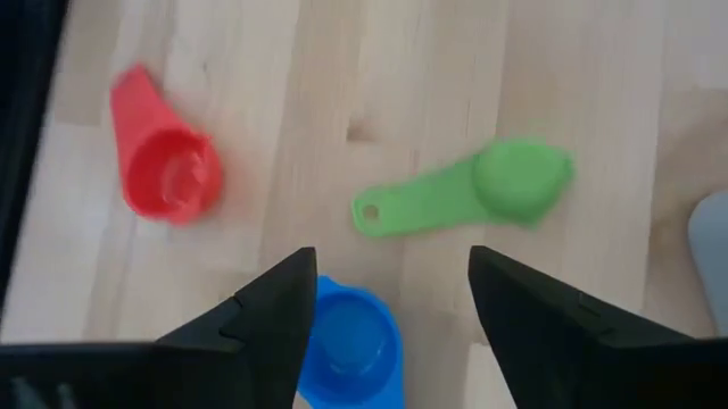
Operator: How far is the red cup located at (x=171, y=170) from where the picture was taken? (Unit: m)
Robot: About 0.257m
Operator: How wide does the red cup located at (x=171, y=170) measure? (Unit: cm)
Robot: About 5.6cm
